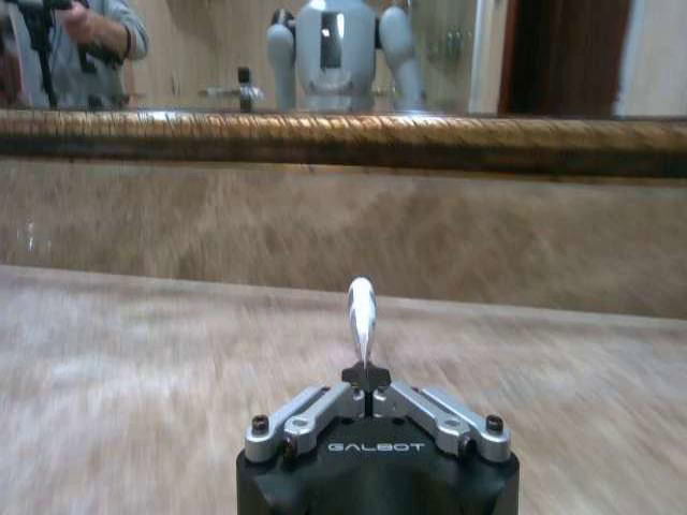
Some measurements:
Taking depth into account, the spot at (92,376) and the spot at (120,166) are 259 millimetres apart.
The spot at (477,220) appears at a camera distance of 432 millimetres.
The spot at (458,65) and the spot at (213,365) are 2464 millimetres apart.
The range from the camera to the spot at (213,365) is 335 millimetres.
The spot at (544,435) has a depth from the camera of 263 millimetres.
From the camera's viewpoint, the closer of the spot at (474,361) and the spot at (458,65) is the spot at (474,361).
